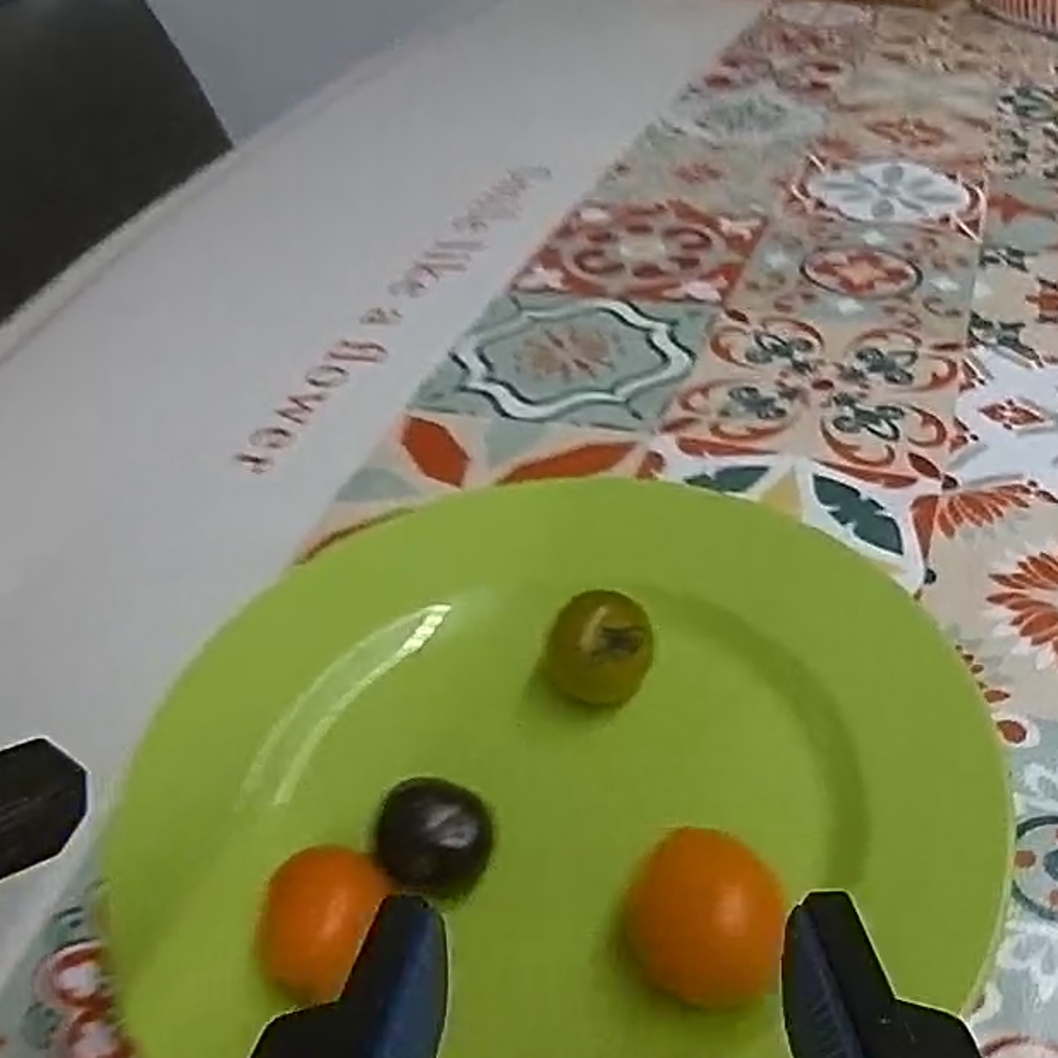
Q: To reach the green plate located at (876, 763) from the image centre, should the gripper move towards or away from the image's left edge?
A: away from
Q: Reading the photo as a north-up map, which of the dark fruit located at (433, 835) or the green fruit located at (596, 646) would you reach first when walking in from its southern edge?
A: the dark fruit
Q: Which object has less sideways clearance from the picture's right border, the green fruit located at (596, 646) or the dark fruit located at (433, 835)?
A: the green fruit
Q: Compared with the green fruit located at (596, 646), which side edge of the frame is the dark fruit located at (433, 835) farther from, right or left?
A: right
